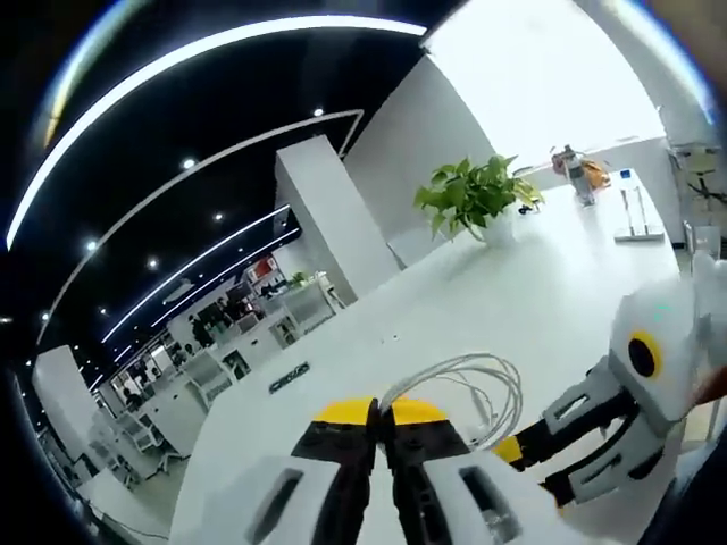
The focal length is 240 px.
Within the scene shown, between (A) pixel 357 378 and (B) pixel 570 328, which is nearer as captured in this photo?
(B) pixel 570 328

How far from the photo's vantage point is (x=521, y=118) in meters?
1.39

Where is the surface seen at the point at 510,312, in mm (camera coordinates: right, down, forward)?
(256, 48, 399)

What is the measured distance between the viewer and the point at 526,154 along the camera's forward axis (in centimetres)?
158.9

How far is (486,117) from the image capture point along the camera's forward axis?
165.8cm

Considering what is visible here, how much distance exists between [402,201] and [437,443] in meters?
3.41

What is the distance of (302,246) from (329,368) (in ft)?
14.54

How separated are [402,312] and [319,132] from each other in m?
3.17

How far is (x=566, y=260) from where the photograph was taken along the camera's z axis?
423mm

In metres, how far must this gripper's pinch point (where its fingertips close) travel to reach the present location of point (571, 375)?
0.26

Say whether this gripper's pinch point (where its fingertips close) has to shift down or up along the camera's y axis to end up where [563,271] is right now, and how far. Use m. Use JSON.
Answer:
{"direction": "up", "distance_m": 0.083}

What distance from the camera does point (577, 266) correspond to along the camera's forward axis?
37.6cm

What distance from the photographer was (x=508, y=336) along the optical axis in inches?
13.56

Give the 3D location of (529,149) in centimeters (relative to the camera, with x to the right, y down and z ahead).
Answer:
(137.0, -121.8, 152.5)

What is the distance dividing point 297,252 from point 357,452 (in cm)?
488.6

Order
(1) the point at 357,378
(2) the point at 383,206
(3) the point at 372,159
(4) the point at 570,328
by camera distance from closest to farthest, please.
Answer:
(4) the point at 570,328 < (1) the point at 357,378 < (3) the point at 372,159 < (2) the point at 383,206

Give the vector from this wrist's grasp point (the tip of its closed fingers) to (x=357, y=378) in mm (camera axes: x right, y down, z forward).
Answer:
(-34, 142, 356)

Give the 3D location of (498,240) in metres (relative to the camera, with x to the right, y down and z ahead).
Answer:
(0.431, -0.164, 0.748)

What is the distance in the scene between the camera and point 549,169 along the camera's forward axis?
1427 millimetres

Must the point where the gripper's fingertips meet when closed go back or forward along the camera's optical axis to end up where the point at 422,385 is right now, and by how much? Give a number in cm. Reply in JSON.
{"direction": "forward", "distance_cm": 23.6}

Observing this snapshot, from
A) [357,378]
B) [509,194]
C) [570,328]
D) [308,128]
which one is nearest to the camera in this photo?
[570,328]

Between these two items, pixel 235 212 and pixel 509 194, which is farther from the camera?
pixel 235 212

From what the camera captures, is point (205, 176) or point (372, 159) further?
point (372, 159)

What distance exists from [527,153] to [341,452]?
2.39m

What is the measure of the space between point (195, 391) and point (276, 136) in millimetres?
3094

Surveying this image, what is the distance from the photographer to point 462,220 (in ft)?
2.60

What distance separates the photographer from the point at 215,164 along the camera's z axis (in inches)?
86.98
